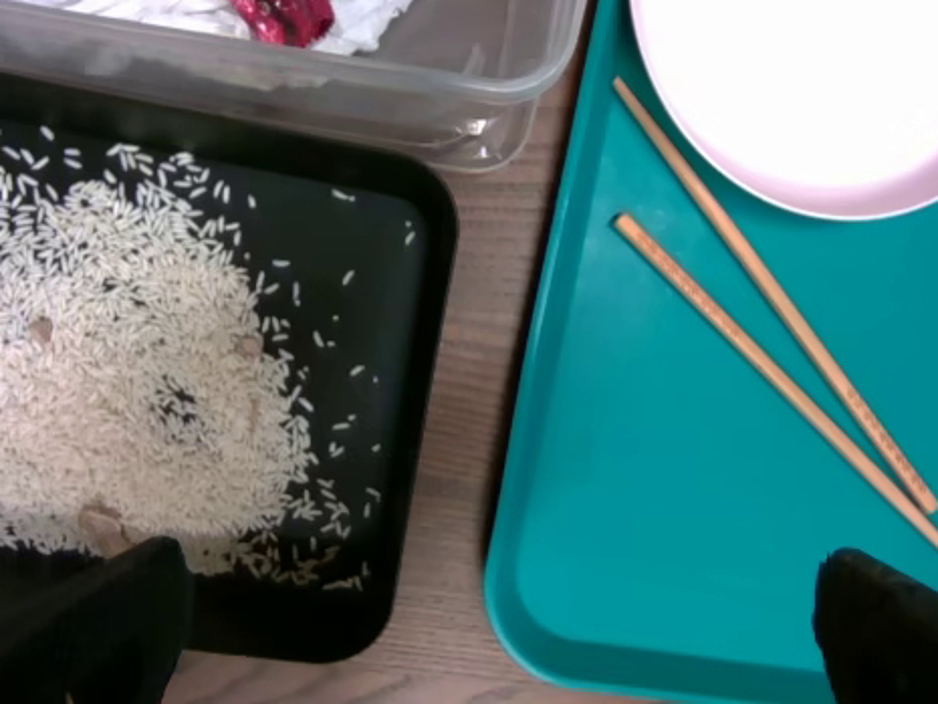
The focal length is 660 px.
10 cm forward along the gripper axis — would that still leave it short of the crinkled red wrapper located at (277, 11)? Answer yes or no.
Yes

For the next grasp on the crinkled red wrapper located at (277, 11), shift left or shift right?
The answer is left.

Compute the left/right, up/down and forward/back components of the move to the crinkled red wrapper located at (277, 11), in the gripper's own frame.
The gripper should go 7.8 cm to the left, 7.6 cm up and 18.0 cm forward.

